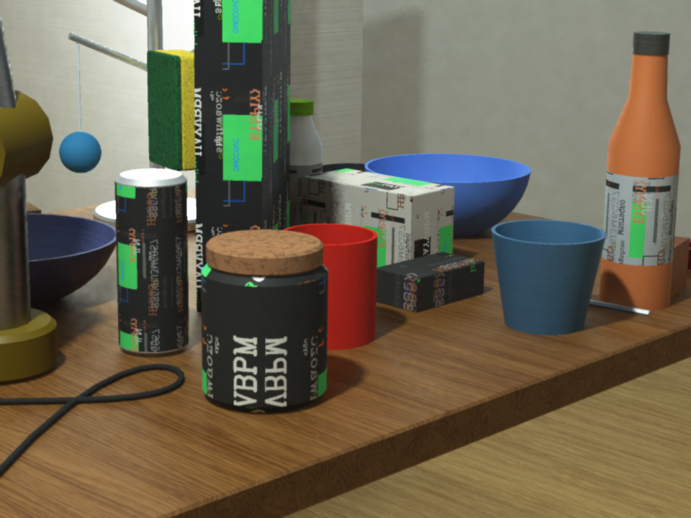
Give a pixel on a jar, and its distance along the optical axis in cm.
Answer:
[264, 320], 91.3 cm

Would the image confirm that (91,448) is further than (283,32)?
No

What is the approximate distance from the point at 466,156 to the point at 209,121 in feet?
1.605

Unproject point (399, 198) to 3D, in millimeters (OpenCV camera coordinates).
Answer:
(48, -55, 1269)

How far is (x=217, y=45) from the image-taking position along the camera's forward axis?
43.79 inches

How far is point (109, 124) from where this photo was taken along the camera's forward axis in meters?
2.543

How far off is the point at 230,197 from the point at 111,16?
143.3 cm

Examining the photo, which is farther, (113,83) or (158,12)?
(113,83)

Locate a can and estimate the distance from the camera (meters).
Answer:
[152, 262], 1.027 meters

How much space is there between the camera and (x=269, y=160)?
1182mm

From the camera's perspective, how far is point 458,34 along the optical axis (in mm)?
3944

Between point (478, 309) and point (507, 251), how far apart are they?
94 mm

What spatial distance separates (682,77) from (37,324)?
3273mm

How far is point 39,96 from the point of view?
105.64 inches

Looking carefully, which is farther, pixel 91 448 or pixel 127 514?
pixel 91 448

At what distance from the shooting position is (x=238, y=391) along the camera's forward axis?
927 millimetres

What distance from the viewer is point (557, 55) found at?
13.033 ft

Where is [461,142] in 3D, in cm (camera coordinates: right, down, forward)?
(33.2, -33.2, 401.8)

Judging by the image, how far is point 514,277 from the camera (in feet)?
3.646
